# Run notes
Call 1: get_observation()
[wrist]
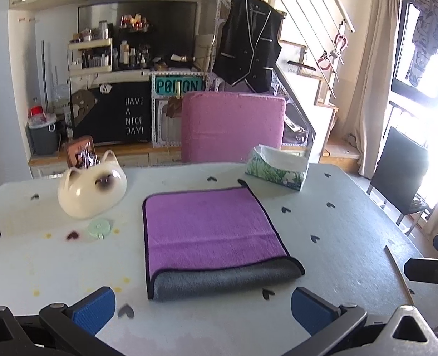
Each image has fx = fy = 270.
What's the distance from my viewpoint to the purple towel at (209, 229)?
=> approx. 0.6 m
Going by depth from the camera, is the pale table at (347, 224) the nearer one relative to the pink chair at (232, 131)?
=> yes
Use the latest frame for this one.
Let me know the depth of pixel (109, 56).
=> approx. 1.7 m
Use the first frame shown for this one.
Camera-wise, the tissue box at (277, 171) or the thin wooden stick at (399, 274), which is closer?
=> the thin wooden stick
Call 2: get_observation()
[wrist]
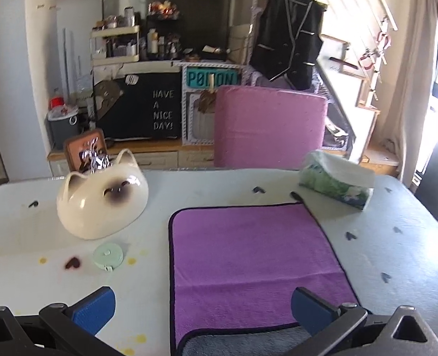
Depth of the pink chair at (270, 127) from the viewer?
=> approx. 1.6 m
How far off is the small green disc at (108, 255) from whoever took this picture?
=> approx. 0.4 m
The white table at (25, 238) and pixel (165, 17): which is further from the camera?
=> pixel (165, 17)
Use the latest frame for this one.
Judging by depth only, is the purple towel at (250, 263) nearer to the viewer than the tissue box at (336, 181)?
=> yes
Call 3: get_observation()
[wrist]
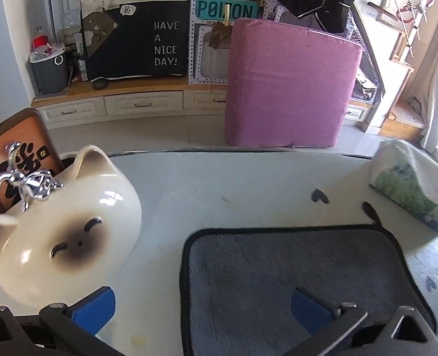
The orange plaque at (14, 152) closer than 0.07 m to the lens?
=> no
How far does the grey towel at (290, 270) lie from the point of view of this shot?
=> approx. 0.3 m
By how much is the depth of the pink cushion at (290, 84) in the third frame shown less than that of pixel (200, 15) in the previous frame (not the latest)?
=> 0.4 m
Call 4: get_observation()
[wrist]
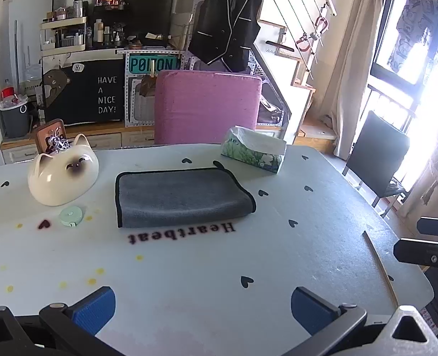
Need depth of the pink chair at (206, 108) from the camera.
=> approx. 1.8 m
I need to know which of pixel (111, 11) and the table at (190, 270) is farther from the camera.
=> pixel (111, 11)
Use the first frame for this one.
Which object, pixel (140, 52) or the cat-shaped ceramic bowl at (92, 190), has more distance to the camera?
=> pixel (140, 52)
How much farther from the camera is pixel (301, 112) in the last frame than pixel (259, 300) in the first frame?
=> 2.0 m
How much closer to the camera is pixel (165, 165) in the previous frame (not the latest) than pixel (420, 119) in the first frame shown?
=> 1.7 m
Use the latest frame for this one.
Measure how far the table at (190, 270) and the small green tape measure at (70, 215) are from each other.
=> approx. 0.3 m
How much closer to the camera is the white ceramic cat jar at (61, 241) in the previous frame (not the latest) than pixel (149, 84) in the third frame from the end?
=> 1.5 m
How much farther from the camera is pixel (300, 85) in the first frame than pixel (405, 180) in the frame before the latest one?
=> 1.7 m
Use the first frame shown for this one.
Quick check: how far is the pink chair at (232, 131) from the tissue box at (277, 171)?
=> approx. 1.1 m
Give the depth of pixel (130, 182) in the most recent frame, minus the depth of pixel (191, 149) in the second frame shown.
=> -1.3 m
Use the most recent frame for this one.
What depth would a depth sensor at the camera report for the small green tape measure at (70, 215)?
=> approx. 0.5 m
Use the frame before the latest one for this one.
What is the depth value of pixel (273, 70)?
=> approx. 1.3 m
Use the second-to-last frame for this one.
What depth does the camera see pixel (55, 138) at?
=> approx. 1.5 m
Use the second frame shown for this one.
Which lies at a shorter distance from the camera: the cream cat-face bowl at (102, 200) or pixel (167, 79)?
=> the cream cat-face bowl at (102, 200)
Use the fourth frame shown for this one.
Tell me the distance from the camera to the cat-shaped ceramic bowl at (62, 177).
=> approx. 0.5 m
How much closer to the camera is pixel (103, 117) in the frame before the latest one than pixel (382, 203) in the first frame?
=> 0.5 m
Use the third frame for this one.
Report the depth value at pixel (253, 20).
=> approx. 1.1 m
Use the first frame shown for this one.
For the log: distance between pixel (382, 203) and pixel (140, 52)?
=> approx. 2.3 m
